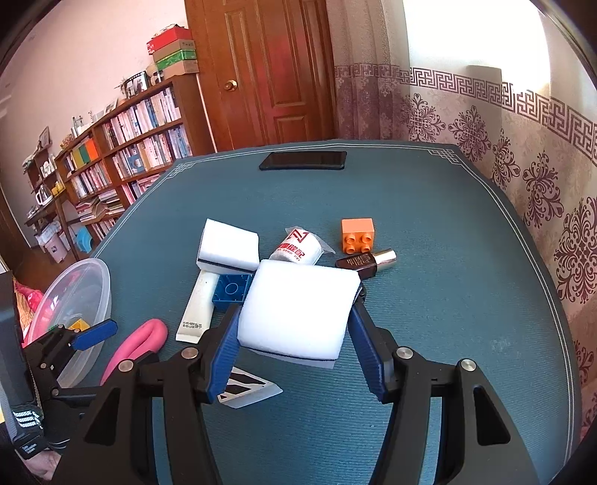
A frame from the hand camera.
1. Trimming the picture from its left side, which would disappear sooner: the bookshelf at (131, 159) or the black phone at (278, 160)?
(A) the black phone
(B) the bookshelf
B
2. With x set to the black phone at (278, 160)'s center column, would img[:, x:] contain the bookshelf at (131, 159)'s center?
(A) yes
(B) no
B
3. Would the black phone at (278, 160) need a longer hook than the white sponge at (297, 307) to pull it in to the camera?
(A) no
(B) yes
B
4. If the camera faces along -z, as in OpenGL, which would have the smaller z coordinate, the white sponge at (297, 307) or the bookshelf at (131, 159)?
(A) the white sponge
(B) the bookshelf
B
